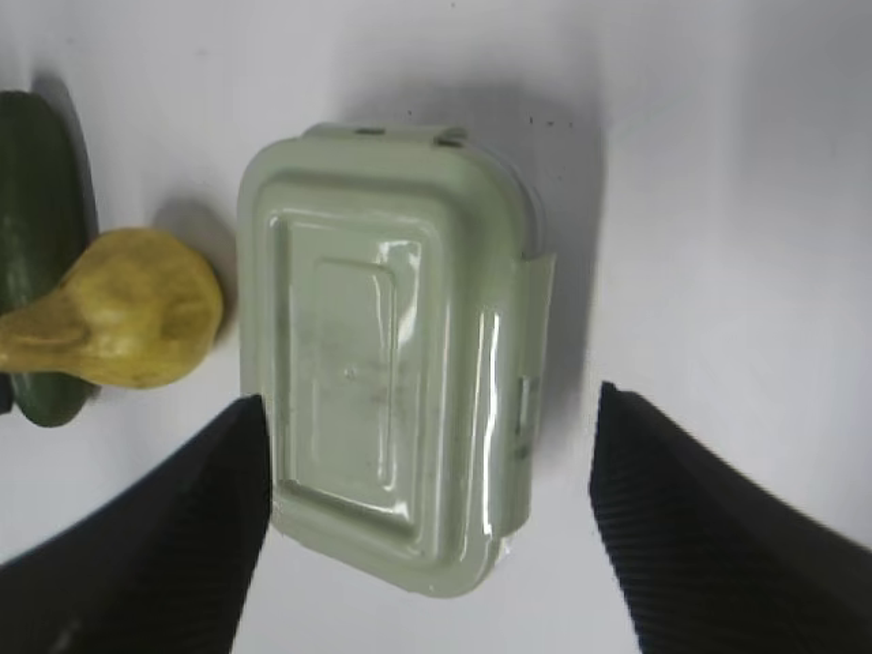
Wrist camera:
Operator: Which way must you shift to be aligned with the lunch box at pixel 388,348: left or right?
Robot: Left.
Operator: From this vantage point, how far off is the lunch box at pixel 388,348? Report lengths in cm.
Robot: 19.5 cm.
